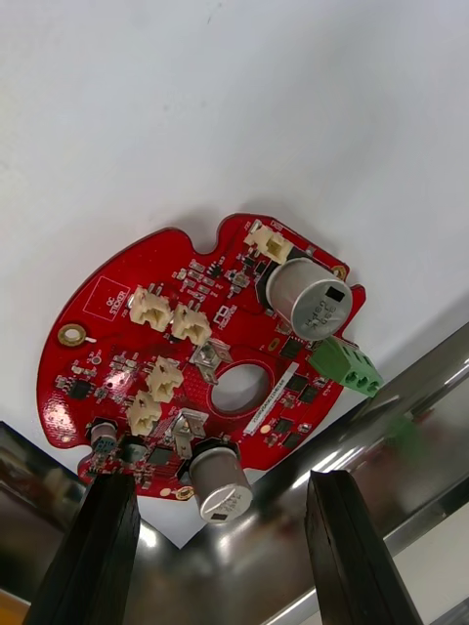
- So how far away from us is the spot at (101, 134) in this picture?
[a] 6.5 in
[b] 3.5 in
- b
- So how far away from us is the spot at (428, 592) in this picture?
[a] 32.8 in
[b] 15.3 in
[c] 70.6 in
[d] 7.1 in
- d
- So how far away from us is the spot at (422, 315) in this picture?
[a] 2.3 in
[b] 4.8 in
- b
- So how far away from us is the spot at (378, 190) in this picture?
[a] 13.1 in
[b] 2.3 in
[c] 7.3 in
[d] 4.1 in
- d
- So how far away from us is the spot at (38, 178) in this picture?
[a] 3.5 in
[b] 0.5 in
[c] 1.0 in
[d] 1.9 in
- a
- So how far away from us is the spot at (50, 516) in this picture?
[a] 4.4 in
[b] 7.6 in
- a
